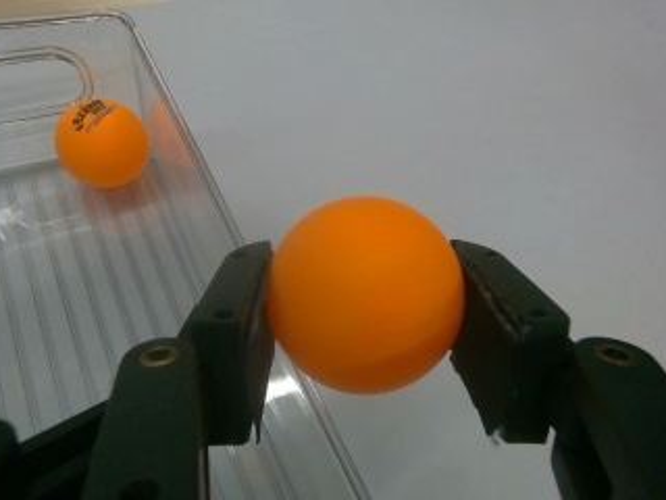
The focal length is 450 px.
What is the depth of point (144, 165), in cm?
21.4
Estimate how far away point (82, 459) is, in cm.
6.2
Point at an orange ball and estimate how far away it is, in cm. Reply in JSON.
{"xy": [100, 140], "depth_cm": 19.2}
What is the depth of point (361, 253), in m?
0.07
